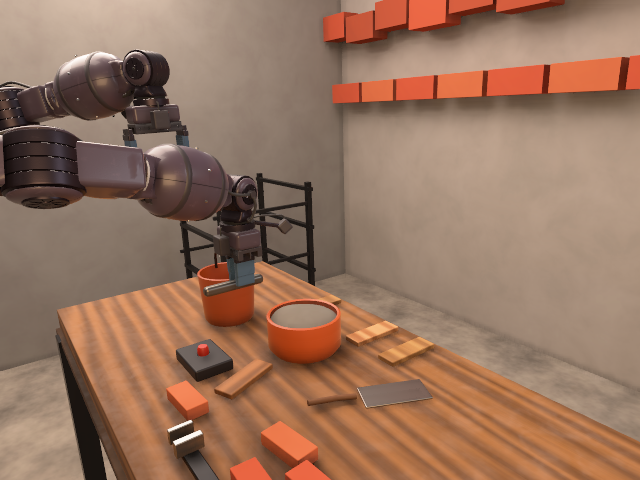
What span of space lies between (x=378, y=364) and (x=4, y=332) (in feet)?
7.874

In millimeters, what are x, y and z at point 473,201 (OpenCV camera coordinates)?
(913, -229, 2797)

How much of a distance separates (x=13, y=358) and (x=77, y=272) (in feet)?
1.875

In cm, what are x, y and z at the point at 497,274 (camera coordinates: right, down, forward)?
(103.9, 20.2, 275.4)

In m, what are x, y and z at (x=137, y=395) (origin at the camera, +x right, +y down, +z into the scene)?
(-0.383, 0.326, 0.987)

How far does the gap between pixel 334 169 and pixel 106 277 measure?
1.813 metres

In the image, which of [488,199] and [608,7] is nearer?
[608,7]

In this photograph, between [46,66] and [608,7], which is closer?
[608,7]

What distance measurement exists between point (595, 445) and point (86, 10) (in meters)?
2.877

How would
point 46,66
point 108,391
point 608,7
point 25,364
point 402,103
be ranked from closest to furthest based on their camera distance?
point 108,391 < point 608,7 < point 46,66 < point 25,364 < point 402,103

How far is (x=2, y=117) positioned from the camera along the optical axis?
3.218ft

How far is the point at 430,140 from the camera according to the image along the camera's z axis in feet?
9.764

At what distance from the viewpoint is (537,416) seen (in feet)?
2.889

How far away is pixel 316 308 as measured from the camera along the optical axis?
115.1cm

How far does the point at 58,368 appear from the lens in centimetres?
261.2

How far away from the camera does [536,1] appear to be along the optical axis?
2129mm

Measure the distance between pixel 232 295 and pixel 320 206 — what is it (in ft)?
8.080

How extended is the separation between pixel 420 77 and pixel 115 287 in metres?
2.231

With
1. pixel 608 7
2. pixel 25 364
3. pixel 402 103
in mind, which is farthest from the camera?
pixel 402 103

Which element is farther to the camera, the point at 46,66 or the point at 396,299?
the point at 396,299

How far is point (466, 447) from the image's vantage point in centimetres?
80.7

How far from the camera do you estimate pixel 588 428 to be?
33.23 inches

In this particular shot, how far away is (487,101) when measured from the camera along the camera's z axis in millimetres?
2602
